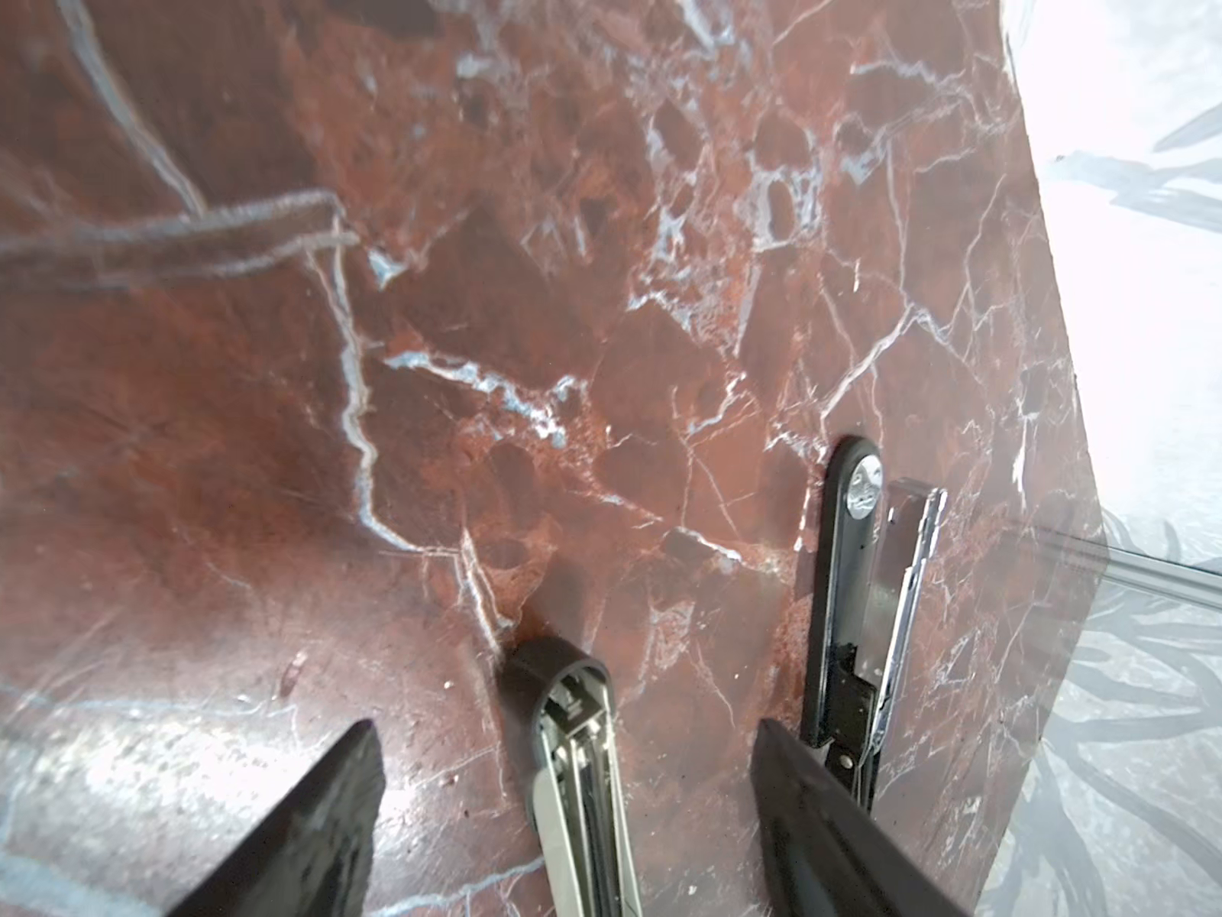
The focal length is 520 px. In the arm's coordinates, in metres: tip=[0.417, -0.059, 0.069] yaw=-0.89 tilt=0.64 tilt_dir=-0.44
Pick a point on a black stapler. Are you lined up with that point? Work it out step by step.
Black stapler: pixel (842, 604)
Spot straight below the gripper: (440, 615)
Gap right in the image ≈ 0.204 m
Gap up in the image ≈ -0.050 m (measured in the arm's xy plane; from this camera angle, the point appears above the landing spot)
Image right, in the arm's axes = (cos(yaw), sin(yaw)) = (cos(-0.89), sin(-0.89)) = (0.629, -0.777)
Image up, in the arm's axes = (-sin(yaw), cos(yaw)) = (0.777, 0.629)
Move = gap right · image right + gap up · image up = 0.204 · (0.629, -0.777) + (-0.050) · (0.777, 0.629) = (0.089, -0.190) m
New position = tip + move = (0.417, -0.059) + (0.089, -0.190) = (0.506, -0.249) m
Length of the move = √(0.089² + (-0.190)²) = 0.210 m
Lined up (within 0.02 m)? 0.210 ≥ 0.02, so no
